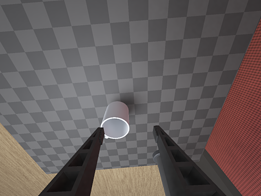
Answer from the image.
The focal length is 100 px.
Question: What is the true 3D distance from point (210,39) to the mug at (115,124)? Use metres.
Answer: 0.386 metres

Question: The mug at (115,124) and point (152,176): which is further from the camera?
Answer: point (152,176)

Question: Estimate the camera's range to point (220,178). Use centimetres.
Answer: 106.5 centimetres

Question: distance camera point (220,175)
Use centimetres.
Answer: 108.7 centimetres

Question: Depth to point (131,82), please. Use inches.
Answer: 12.2 inches

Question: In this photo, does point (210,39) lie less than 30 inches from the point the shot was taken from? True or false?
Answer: true

